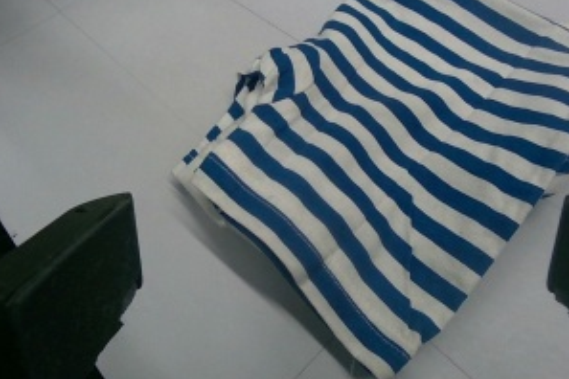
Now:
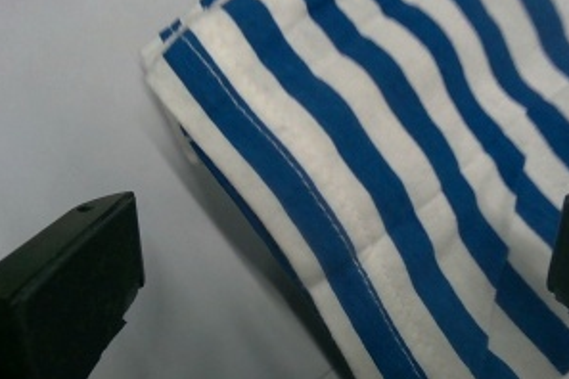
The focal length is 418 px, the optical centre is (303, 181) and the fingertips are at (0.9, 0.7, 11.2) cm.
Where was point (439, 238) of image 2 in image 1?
[370, 247]
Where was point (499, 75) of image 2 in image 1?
[389, 154]
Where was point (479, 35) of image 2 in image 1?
[373, 134]
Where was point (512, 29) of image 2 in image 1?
[391, 128]
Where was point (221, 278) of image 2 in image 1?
[240, 305]
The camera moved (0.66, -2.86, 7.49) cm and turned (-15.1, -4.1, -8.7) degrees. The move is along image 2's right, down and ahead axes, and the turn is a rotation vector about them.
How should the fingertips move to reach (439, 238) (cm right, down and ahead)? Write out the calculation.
Match in image 1: (370, 247)
Lens distortion: small
Corrected for the turn = (370, 247) rotated by (15.1, 4.1, 8.7) degrees = (398, 148)
Parallax in y = 148 - 238 = -90 px
Pixels from centre = 148 - 181 = -33 px
Depth = (focal length * move down - pixels from centre * move ahead) / parallax = (418 * (-2.86) - (-33) * 7.49) / (-90) = (-1195.48 - (-247.17)) / (-90) = -948.31 / (-90) = 10.5 cm
Right of the camera = (x - centre x) * depth / focal length = (439 - 303) * 10.5 / 418 = 3.4 cm
Down from the camera = (y - centre y) * depth / focal length = (238 - 181) * 10.5 / 418 = 1.4 cm
Offset = (right, down, depth) - fingertips = (3.4, 1.4, 10.5) - (0.9, 0.7, 11.2) = (2.5, 0.7, -0.7) cm
Is that point where the fingertips would close? maybe
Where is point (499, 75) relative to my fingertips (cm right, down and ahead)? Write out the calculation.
Match in image 1: (389, 154)
Lens distortion: small
Corrected for the turn = (389, 154) rotated by (15.1, 4.1, 8.7) degrees = (438, 55)
Parallax in x = 438 - 499 = -61 px
Pixels from centre = 438 - 303 = 135 px
Depth = (focal length * move right - pixels from centre * move ahead) / parallax = (418 * 0.66 - 135 * 7.49) / (-61) = (275.88 - 1011.15) / (-61) = -735.27 / (-61) = 12.1 cm
Right of the camera = (x - centre x) * depth / focal length = (499 - 303) * 12.1 / 418 = 5.7 cm
Down from the camera = (y - centre y) * depth / focal length = (75 - 181) * 12.1 / 418 = -3.1 cm
Offset = (right, down, depth) - fingertips = (5.7, -3.1, 12.1) - (0.9, 0.7, 11.2) = (4.8, -3.8, 0.9) cm
Is that point where the fingertips would close? no
